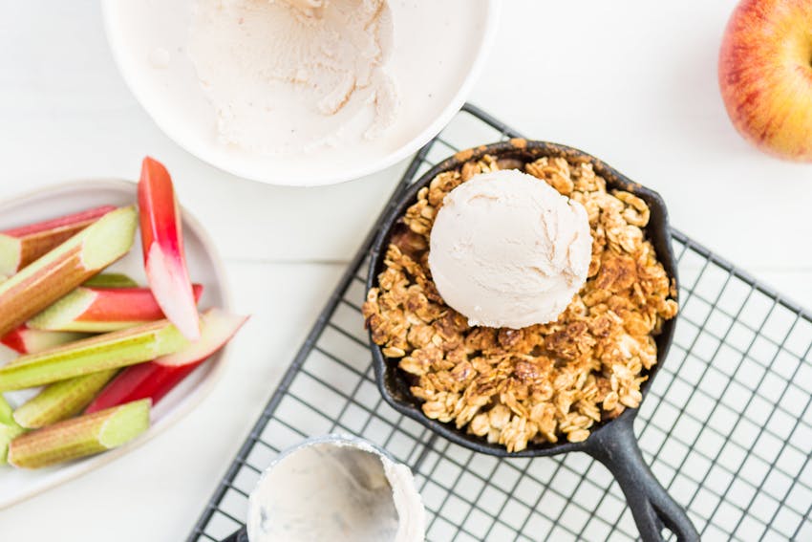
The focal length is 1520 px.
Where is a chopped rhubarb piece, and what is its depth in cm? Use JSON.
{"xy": [165, 249], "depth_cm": 62.5}
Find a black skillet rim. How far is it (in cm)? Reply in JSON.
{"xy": [523, 152], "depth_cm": 60.4}
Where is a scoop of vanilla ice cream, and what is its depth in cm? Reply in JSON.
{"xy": [509, 249], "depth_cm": 57.6}
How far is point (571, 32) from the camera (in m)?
0.655
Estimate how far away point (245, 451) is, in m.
0.639
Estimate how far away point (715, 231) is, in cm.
66.1
